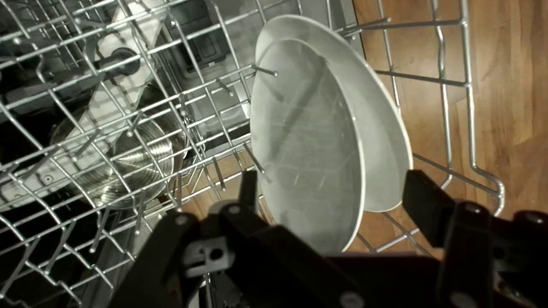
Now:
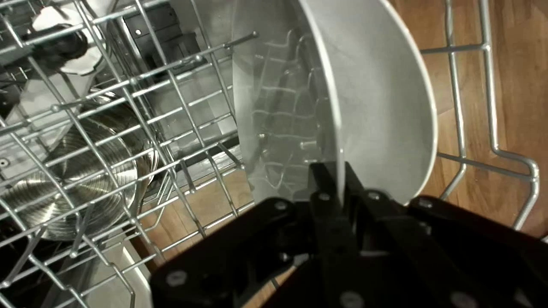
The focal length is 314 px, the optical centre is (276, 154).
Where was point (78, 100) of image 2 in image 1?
[135, 113]
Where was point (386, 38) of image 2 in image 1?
[373, 94]
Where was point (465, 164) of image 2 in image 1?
[450, 174]
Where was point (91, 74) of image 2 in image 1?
[142, 86]
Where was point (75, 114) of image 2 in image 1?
[132, 123]
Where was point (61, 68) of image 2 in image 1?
[121, 83]
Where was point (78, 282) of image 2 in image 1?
[125, 244]
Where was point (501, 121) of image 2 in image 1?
[529, 107]
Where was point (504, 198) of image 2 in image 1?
[524, 184]
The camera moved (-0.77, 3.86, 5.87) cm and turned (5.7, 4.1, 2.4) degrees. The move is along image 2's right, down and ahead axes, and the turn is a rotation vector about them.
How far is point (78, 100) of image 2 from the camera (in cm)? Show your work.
In image 1: (135, 113)
Lens distortion: small
Corrected for the turn = (135, 113) rotated by (-5.7, -4.1, -2.4) degrees = (107, 150)
Shift in y = 150 - 100 = 50 px
Pixels from centre = 150 - 154 = -4 px
Depth = (focal length * move down - pixels from centre * move ahead) / shift = (314 * 3.86 - (-4) * 5.87) / 50 = (1212.04 - (-23.48)) / 50 = 1235.52 / 50 = 24.7 cm
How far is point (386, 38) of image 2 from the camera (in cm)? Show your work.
In image 1: (373, 94)
Lens distortion: small
Corrected for the turn = (373, 94) rotated by (-5.7, -4.1, -2.4) degrees = (346, 123)
Shift in y = 123 - 38 = 85 px
Pixels from centre = 123 - 154 = -31 px
Depth = (focal length * move down - pixels from centre * move ahead) / shift = (314 * 3.86 - (-31) * 5.87) / 85 = (1212.04 - (-181.97)) / 85 = 1394.01 / 85 = 16.4 cm
